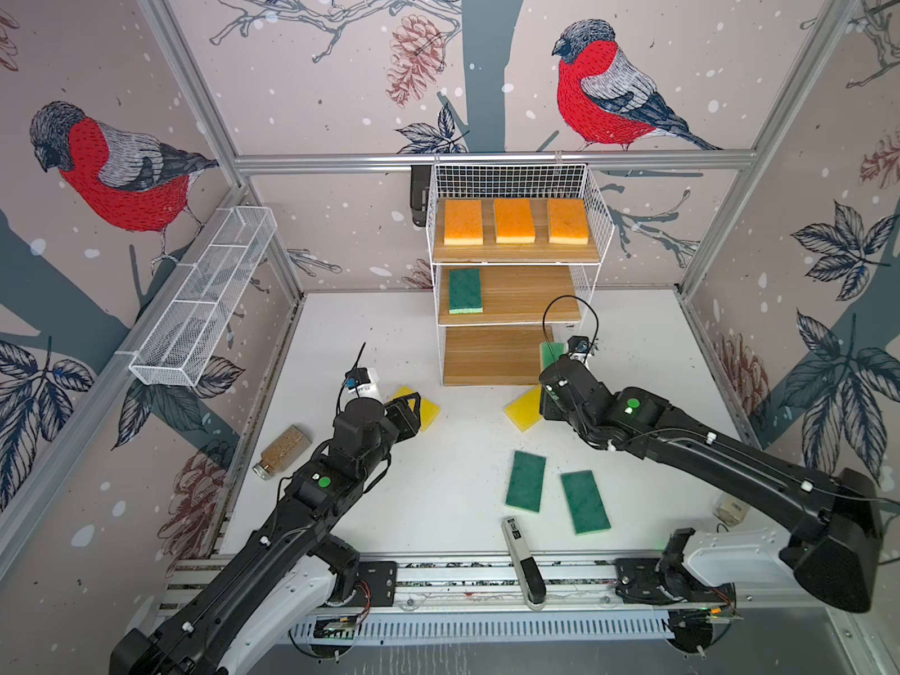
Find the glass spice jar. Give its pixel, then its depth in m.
(289, 446), 0.878 m
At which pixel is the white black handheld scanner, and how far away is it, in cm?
(533, 588), 69.3 cm
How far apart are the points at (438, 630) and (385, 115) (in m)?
1.011
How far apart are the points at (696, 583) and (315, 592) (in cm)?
57.4
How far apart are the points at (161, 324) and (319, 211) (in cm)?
50.1
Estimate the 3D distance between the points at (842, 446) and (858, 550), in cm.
46.4
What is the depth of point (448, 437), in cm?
94.7
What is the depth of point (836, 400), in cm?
74.9
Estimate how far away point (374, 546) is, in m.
0.804
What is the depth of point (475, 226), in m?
0.737
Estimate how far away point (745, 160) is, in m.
0.936
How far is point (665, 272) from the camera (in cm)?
121.9
